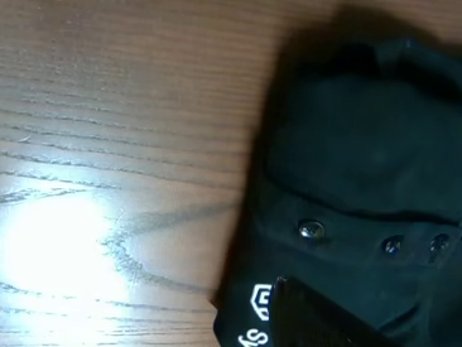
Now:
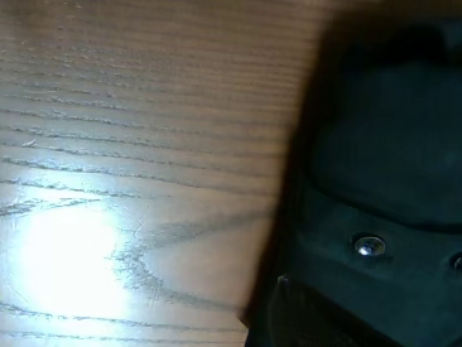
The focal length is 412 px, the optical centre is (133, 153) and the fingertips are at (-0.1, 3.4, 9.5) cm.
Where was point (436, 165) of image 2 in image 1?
[367, 163]
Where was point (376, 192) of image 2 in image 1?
[317, 183]
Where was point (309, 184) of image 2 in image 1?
[265, 178]
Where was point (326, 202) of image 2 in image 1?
[276, 192]
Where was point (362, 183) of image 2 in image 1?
[306, 176]
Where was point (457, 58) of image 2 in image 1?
[388, 72]
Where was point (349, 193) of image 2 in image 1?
[294, 185]
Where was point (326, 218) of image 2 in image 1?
[276, 206]
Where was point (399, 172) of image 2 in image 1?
[336, 166]
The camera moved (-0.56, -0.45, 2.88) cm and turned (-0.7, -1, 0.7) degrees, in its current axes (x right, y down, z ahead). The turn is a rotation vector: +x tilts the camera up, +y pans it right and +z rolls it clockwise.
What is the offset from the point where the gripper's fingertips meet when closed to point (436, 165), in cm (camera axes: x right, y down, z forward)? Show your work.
Match in image 1: (367, 163)
Lens distortion: small
With the camera's turn undone = (367, 163) rotated by (0.7, 1, -0.7) degrees = (377, 155)
Shift in x = 377 − 436 = -59 px
Pixels from centre = 377 − 133 = 244 px
Depth = (focal length × move right − pixels from centre × move ahead) ÷ shift = (412 × (-0.56) − 244 × 2.88) ÷ (-59) = (-230.72 − 702.72) ÷ (-59) = -933.44 ÷ (-59) = 15.8 cm
Right of the camera ≈ 11.8 cm
Down from the camera ≈ 0.5 cm
From the fingertips = (right, down, depth) − fingertips = (11.8, 0.5, 15.8) − (-0.1, 3.4, 9.5) = (11.9, -2.9, 6.3) cm
Would the fingertips close on that exact spot? no
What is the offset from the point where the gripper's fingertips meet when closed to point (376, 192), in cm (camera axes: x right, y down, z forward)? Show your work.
Match in image 1: (317, 183)
Lens distortion: small
With the camera's turn undone = (317, 183) rotated by (0.7, 1, -0.7) degrees = (326, 176)
Shift in x = 326 − 376 = -50 px
Pixels from centre = 326 − 133 = 193 px
Depth = (focal length × move right − pixels from centre × move ahead) ÷ shift = (412 × (-0.56) − 193 × 2.88) ÷ (-50) = (-230.72 − 555.84) ÷ (-50) = -786.56 ÷ (-50) = 15.7 cm
Right of the camera = (x − centre x) × depth ÷ focal length = (376 − 133) × 15.7 ÷ 412 = 9.3 cm
Down from the camera = (y − centre y) × depth ÷ focal length = (192 − 153) × 15.7 ÷ 412 = 1.5 cm
From the fingertips = (right, down, depth) − fingertips = (9.3, 1.5, 15.7) − (-0.1, 3.4, 9.5) = (9.4, -1.9, 6.2) cm
Would the fingertips close on that exact spot? no
